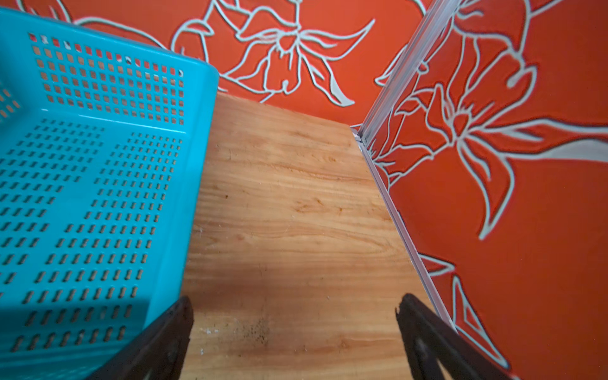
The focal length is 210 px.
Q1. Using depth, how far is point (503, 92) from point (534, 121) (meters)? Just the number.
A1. 0.062

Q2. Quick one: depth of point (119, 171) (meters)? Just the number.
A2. 0.271

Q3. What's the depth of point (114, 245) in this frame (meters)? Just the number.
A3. 0.215

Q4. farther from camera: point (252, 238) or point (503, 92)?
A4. point (503, 92)

